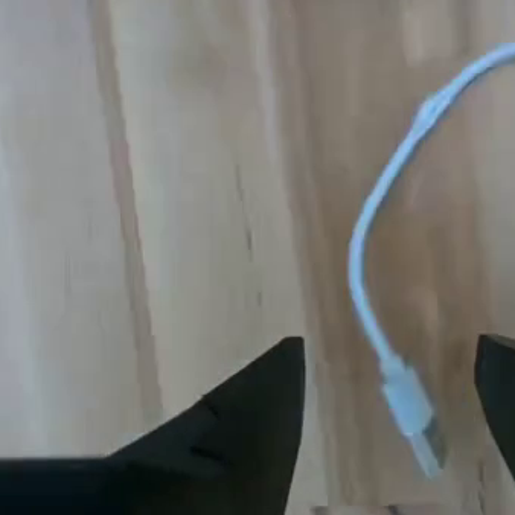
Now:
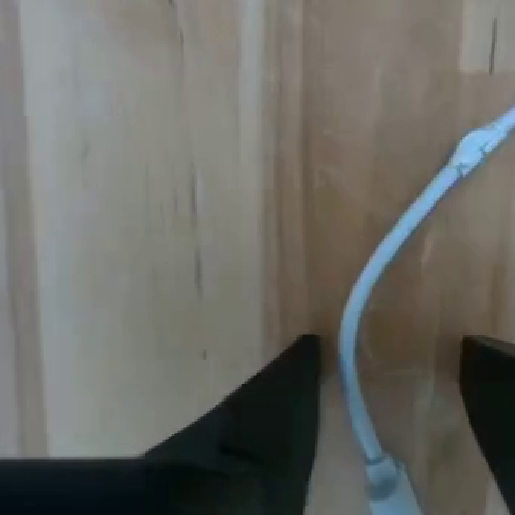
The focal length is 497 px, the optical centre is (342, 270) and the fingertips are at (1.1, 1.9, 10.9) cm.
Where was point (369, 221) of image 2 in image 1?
[364, 183]
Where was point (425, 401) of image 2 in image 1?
[432, 316]
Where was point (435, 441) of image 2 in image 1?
[446, 351]
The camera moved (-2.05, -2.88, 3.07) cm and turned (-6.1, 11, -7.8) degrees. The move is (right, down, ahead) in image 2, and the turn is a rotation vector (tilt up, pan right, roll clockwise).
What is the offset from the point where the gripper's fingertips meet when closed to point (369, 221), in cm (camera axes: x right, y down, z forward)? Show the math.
In image 1: (364, 183)
Lens distortion: small
Without the rotation = (364, 183) rotated by (6.1, -11, 7.8) degrees = (283, 124)
Disparity in y = 124 - 221 = -97 px
Pixels from centre = 124 - 270 = -146 px
Depth = (focal length × move down - pixels from centre × move ahead) / disparity = (497 × (-2.88) - (-146) × 3.07) / (-97) = (-1431.36 - (-448.22)) / (-97) = -983.14 / (-97) = 10.1 cm
Right of the camera = (x - centre x) × depth / focal length = (369 - 342) × 10.1 / 497 = 0.5 cm
Down from the camera = (y - centre y) × depth / focal length = (221 - 270) × 10.1 / 497 = -1.0 cm
From the fingertips = (right, down, depth) - fingertips = (0.5, -1.0, 10.1) - (1.1, 1.9, 10.9) = (-0.6, -2.9, -0.8) cm
Would closing now pinch that exact spot? no
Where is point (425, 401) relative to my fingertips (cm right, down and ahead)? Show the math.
In image 1: (432, 316)
Lens distortion: small
Without the rotation = (432, 316) rotated by (6.1, -11, 7.8) degrees = (332, 268)
Disparity in y = 268 - 401 = -133 px
Pixels from centre = 268 - 270 = -2 px
Depth = (focal length × move down - pixels from centre × move ahead) / disparity = (497 × (-2.88) - (-2) × 3.07) / (-133) = (-1431.36 - (-6.14)) / (-133) = -1425.22 / (-133) = 10.7 cm
Right of the camera = (x - centre x) × depth / focal length = (425 - 342) × 10.7 / 497 = 1.8 cm
Down from the camera = (y - centre y) × depth / focal length = (401 - 270) × 10.7 / 497 = 2.8 cm
From the fingertips = (right, down, depth) - fingertips = (1.8, 2.8, 10.7) - (1.1, 1.9, 10.9) = (0.7, 0.9, -0.2) cm
Would closing now pinch that exact spot? yes
